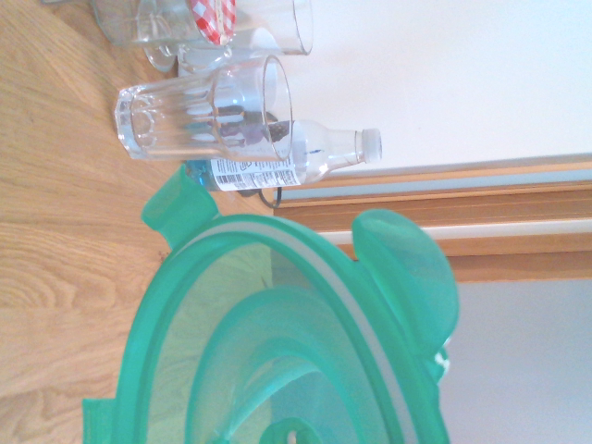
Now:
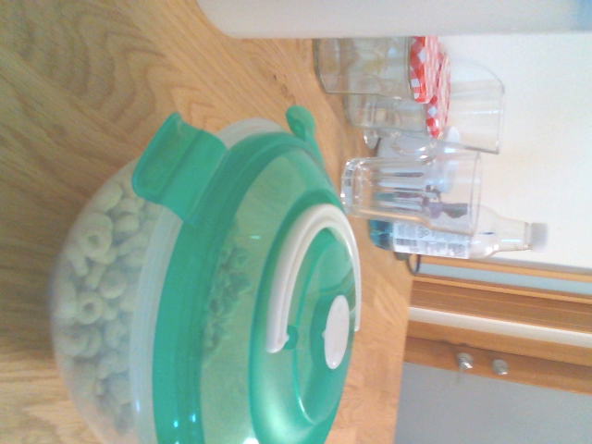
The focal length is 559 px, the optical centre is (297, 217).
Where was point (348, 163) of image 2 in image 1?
[124, 93]
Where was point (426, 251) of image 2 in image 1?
[254, 184]
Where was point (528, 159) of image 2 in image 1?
[361, 58]
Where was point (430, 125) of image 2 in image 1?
[203, 28]
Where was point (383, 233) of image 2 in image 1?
[203, 173]
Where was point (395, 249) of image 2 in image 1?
[221, 188]
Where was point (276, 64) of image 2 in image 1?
out of view
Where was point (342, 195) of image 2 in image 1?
[121, 137]
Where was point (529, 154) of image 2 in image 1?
[359, 51]
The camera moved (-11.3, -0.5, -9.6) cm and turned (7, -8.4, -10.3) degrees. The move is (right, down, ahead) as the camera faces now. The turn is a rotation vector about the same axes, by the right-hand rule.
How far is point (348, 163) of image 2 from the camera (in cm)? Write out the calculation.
In image 1: (124, 93)
Lens distortion: small
Corrected for the turn = (124, 93) rotated by (-7, 8.4, 10.3) degrees = (230, 145)
Parallax in x = 230 - 348 = -118 px
Pixels from centre = 230 - 297 = -67 px
Depth = (focal length * move right - pixels from centre * move ahead) / parallax = (559 * (-11.3) - (-67) * (-9.6)) / (-118) = (-6316.7 - 643.2) / (-118) = -6959.9 / (-118) = 59.0 cm
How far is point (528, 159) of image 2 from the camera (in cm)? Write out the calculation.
In image 1: (361, 58)
Lens distortion: small
Corrected for the turn = (361, 58) rotated by (-7, 8.4, 10.3) degrees = (465, 147)
Parallax in x = 465 - 528 = -63 px
Pixels from centre = 465 - 297 = 168 px
Depth = (focal length * move right - pixels from centre * move ahead) / parallax = (559 * (-11.3) - 168 * (-9.6)) / (-63) = (-6316.7 - (-1612.8)) / (-63) = -4703.9 / (-63) = 74.7 cm
